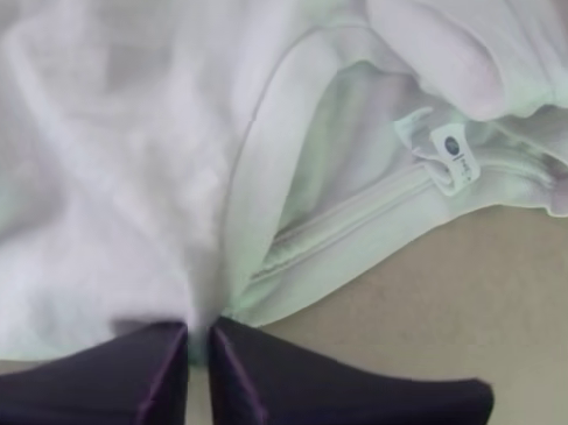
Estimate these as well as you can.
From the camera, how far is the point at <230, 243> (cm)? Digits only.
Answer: 10.5
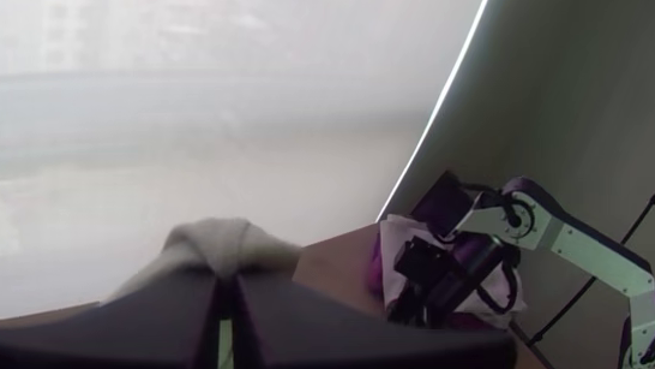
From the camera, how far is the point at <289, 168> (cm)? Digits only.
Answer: 94.3
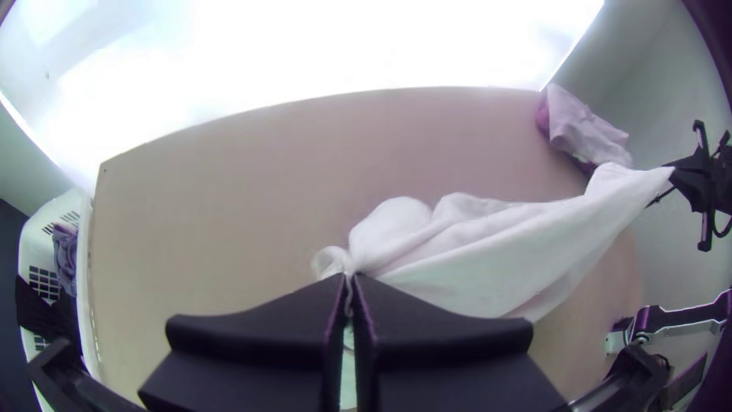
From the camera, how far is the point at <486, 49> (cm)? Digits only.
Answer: 62.3
